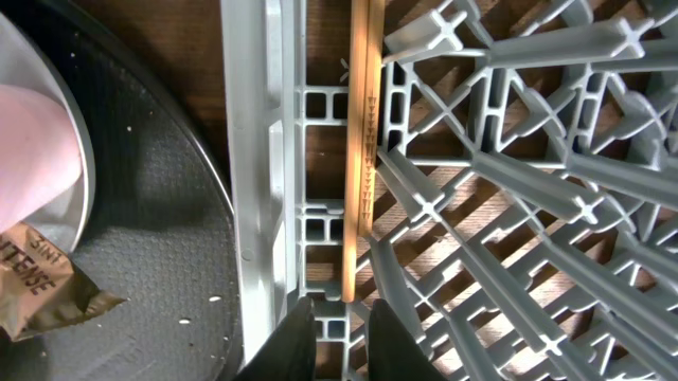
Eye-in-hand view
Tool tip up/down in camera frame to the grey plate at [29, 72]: up
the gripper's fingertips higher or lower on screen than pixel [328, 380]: higher
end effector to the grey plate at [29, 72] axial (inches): 4.3
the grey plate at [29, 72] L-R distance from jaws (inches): 6.2 left
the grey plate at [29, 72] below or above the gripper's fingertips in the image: above
